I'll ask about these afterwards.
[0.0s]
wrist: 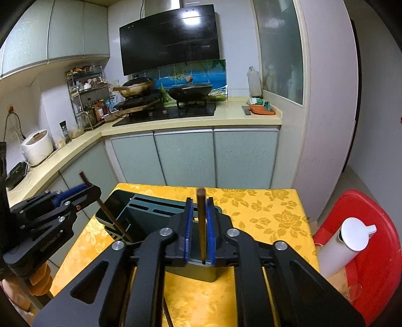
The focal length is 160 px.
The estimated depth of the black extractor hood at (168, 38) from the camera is 0.895 metres.
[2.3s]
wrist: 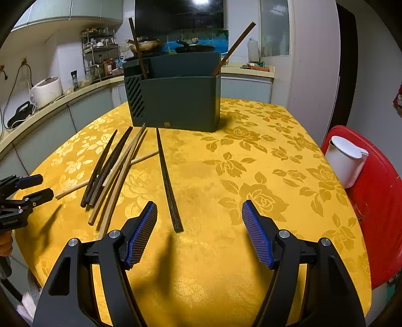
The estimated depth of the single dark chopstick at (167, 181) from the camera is 0.199 metres.
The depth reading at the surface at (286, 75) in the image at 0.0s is 0.606 metres.
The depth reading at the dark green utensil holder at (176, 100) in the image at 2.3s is 0.286 metres.
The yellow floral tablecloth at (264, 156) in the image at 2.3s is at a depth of 0.240 metres.
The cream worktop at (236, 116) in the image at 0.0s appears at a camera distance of 0.847 metres.
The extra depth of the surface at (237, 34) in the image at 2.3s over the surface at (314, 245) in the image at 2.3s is 0.964 metres.
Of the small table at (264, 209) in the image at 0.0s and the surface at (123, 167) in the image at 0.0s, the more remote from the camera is the surface at (123, 167) in the image at 0.0s.
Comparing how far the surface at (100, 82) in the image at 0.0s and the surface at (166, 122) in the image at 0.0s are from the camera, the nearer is the surface at (166, 122) in the image at 0.0s.
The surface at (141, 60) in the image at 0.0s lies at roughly 1.010 metres from the camera.
